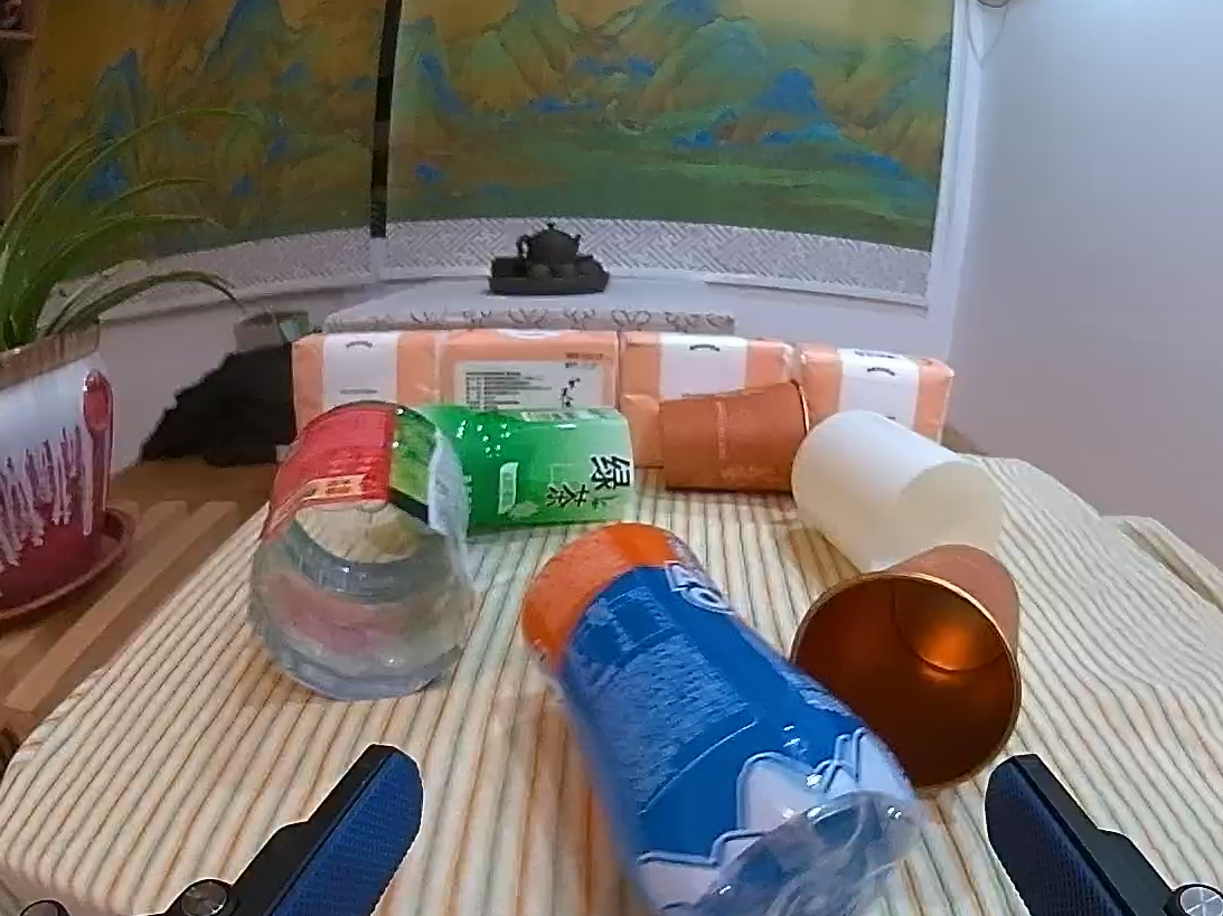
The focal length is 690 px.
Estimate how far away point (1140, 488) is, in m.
1.079
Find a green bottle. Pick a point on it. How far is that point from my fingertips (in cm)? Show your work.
Where the fingertips would meet: pixel (704, 727), depth ≈ 13.1 cm
Green bottle: pixel (530, 470), depth ≈ 33.4 cm
Forward = object depth - fingertip depth = 33.4 - 13.1 = 20.3 cm
Right of the fingertips ≈ -8.7 cm
Down from the fingertips ≈ -7.4 cm
Total distance = sqrt(forward^2 + right^2 + down^2) = sqrt(20.3^2 + (-8.7)^2 + (-7.4)^2) = 23.3 cm
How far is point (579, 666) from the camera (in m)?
0.178
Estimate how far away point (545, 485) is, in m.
0.340
